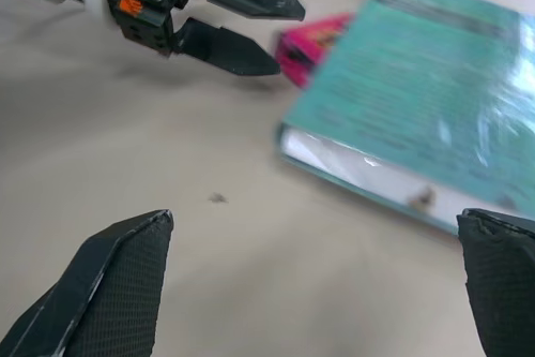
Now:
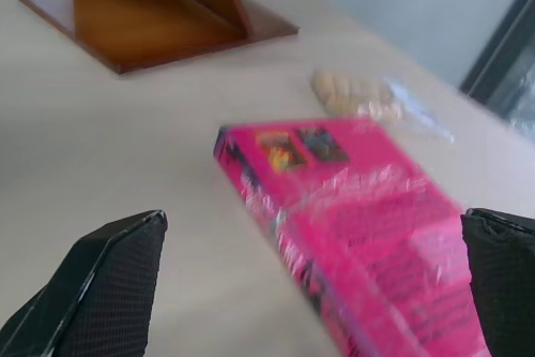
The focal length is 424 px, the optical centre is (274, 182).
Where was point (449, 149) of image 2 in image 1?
hidden
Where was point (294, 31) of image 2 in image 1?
out of view
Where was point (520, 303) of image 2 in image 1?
on the gripper
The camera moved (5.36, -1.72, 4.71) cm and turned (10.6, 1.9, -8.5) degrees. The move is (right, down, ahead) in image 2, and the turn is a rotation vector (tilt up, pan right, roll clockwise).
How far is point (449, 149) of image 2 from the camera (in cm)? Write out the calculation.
In image 1: hidden, so can't triangulate
Depth ≈ 41.1 cm
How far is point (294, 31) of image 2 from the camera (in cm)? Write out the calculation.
In image 1: out of view, so can't triangulate
Depth ≈ 52.1 cm
